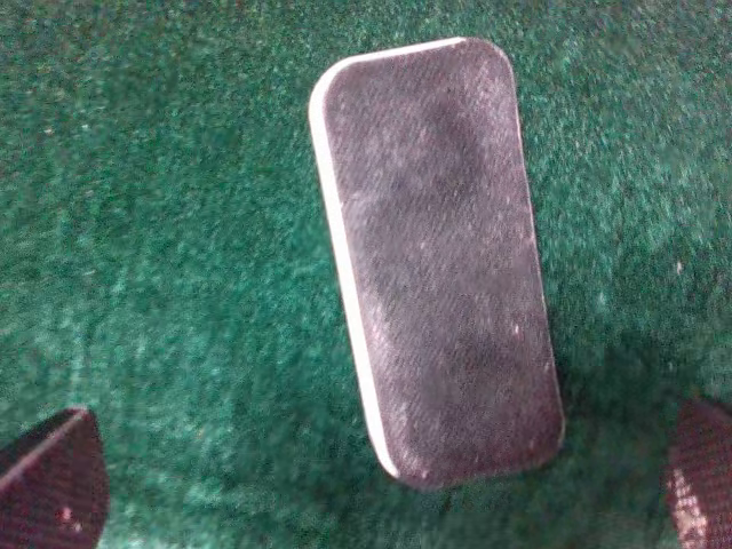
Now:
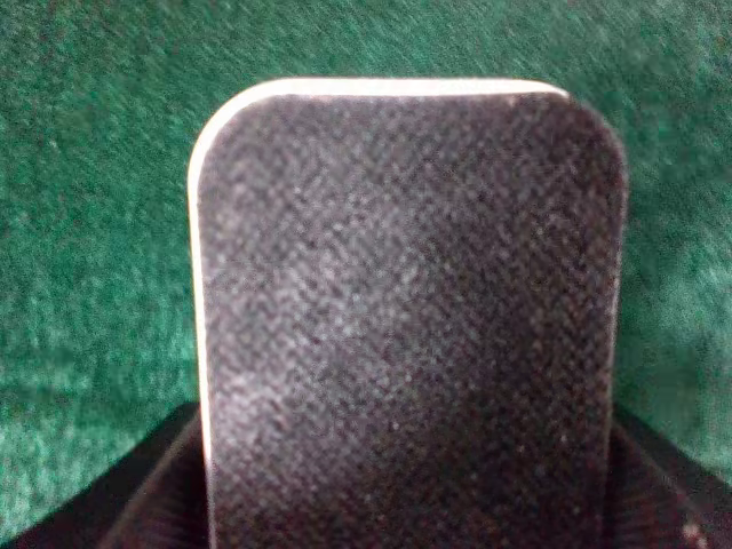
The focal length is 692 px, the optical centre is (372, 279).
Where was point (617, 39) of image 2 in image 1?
out of view
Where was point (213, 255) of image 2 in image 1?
moved
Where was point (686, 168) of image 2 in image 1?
out of view
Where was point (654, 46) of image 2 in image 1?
out of view
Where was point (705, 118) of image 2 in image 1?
out of view
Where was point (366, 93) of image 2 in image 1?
moved
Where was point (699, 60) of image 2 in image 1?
out of view
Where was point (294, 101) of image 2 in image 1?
moved
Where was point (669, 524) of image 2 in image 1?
on the gripper
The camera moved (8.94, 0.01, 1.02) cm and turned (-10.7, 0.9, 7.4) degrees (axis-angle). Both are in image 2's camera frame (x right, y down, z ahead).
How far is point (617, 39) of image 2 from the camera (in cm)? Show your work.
Same point in image 1: out of view, so can't triangulate
Depth by eye ≈ 22.5 cm
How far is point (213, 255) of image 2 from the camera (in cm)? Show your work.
Same point in image 1: it moved, so can't triangulate
Depth by eye ≈ 8.4 cm
